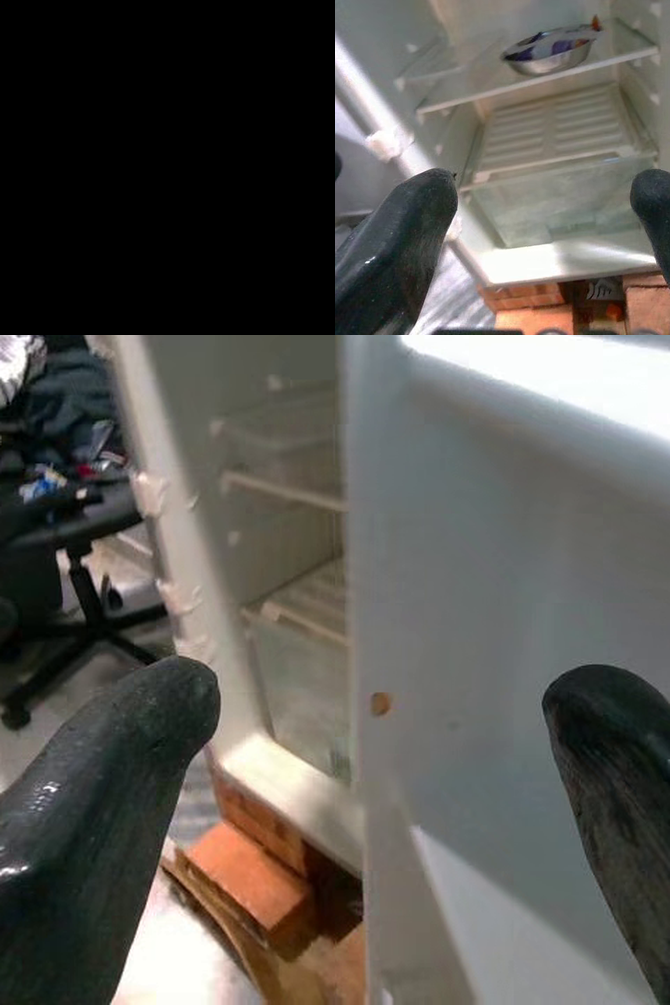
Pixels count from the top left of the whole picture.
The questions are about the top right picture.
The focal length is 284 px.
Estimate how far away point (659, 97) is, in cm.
43.1
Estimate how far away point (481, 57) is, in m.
0.449
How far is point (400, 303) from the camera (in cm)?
6.6
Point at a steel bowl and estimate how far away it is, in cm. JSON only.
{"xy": [546, 65], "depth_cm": 41.1}
